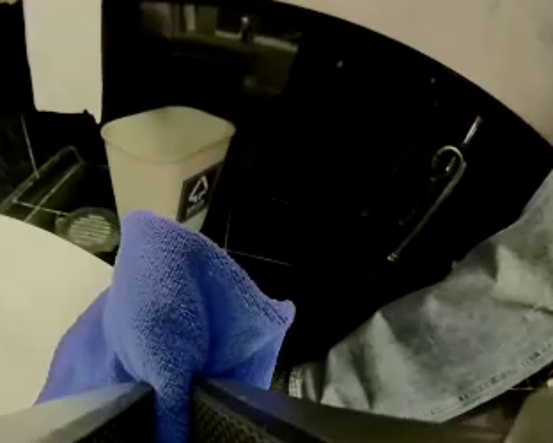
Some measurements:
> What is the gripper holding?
a blue cloth
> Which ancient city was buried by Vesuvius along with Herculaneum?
Pompeii
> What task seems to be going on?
probably wiping or cleaning
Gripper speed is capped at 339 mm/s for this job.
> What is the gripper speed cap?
339 mm/s
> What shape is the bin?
It is a squarish tub with rounded corners that narrows toward the bottom.
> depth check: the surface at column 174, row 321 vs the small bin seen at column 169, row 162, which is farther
The small bin seen at column 169, row 162.
